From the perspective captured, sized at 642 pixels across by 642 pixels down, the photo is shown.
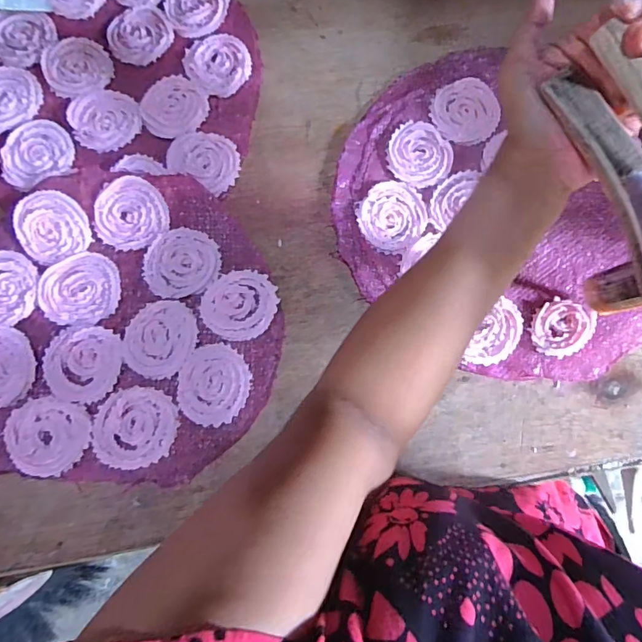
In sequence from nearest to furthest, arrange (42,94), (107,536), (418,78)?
1. (107,536)
2. (418,78)
3. (42,94)

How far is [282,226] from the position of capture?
0.50 meters

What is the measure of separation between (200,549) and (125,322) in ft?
1.10

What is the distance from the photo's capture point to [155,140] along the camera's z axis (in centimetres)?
52.8

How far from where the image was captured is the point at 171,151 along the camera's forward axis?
1.712 ft

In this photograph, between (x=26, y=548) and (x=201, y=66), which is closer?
(x=26, y=548)

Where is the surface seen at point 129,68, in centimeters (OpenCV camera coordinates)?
(-21.4, -29.0, 55.1)

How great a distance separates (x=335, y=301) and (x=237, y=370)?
0.12 m

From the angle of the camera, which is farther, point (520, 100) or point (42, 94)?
point (42, 94)

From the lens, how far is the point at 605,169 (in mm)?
258

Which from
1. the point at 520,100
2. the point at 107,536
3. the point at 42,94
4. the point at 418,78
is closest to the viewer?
the point at 520,100

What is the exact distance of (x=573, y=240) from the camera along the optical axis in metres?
0.45

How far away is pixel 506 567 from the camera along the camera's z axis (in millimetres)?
242

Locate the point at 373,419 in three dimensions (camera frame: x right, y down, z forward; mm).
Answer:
(37, 65, 306)

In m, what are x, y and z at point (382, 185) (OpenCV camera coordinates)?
(0.067, -0.144, 0.478)

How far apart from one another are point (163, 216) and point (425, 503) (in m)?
0.39

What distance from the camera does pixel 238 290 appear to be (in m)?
0.48

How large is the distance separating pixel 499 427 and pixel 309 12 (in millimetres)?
520

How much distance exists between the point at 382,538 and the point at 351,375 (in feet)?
0.33

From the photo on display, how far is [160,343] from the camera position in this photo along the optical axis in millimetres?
484

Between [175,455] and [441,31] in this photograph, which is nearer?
[175,455]

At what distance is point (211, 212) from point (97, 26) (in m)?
0.28

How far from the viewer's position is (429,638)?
203mm
